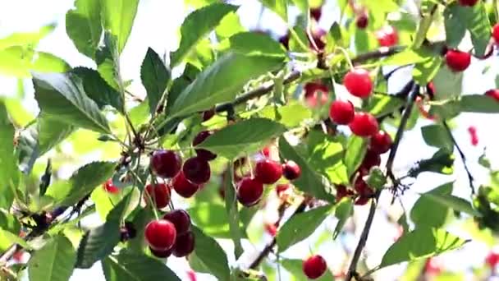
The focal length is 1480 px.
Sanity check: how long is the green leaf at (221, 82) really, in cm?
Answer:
7.4 centimeters.
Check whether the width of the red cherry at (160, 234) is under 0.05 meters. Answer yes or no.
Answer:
Yes.
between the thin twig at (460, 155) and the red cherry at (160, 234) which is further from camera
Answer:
The thin twig.
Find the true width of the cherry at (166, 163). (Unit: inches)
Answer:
0.8 inches.
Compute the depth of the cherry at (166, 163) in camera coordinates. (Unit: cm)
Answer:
95.0 centimeters.
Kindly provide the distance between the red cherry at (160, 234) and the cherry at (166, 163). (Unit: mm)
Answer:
46 millimeters.
